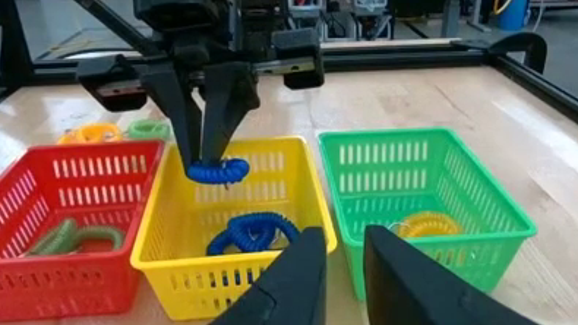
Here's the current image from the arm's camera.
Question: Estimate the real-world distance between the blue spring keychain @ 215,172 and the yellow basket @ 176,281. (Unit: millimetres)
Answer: 83 millimetres

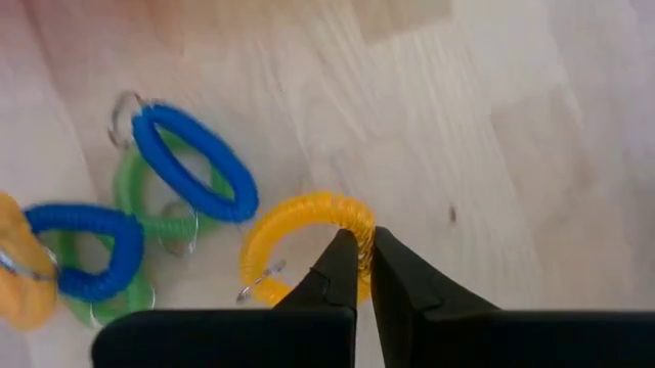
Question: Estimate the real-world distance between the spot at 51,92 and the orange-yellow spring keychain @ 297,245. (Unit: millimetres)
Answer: 128 millimetres

